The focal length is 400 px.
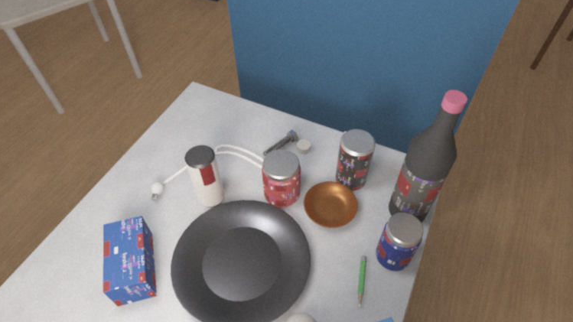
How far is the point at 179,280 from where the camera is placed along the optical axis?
2.276 ft

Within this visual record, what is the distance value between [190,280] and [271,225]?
6.85 inches

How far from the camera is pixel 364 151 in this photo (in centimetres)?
72.5

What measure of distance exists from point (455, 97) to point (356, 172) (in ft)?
0.851

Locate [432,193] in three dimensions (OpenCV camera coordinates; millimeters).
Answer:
(251, 55, 679)

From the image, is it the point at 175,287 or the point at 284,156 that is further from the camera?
the point at 284,156

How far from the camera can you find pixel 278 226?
0.758 meters

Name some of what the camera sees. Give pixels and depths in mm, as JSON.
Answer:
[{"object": "can", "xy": [205, 175], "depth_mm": 715}, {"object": "jar", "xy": [399, 242], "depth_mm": 630}, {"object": "bowl", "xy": [330, 204], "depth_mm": 795}]

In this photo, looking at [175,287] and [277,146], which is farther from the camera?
[277,146]

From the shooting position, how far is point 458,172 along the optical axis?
1607mm

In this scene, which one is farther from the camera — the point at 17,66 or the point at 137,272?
the point at 17,66

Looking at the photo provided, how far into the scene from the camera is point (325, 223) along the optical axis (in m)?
0.764

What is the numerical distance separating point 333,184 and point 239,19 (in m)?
0.568

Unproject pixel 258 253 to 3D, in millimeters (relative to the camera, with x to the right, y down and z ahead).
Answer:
(-51, 169, 733)

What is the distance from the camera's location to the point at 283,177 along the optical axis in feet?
2.354

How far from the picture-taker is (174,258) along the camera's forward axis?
0.717 m

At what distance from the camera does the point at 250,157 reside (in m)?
0.875

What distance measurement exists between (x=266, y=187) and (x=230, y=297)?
20.3 centimetres
